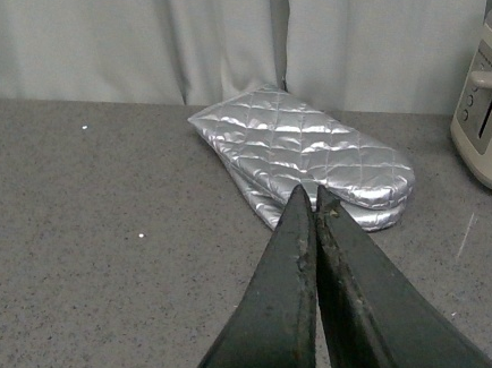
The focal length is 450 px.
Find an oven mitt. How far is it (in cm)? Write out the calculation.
Pixel: (274, 143)
Edge pixels: (195, 115), (395, 221)
Apparent size = sqrt((395 - 195)^2 + (221 - 115)^2) = 226 px
Real size: about 27.9 cm
Distance from the camera = focal length * real size / apparent size = 450 * 27.9 / 226 = 55.6 cm
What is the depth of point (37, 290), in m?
0.41
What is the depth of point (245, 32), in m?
0.62
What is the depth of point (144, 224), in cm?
48.2
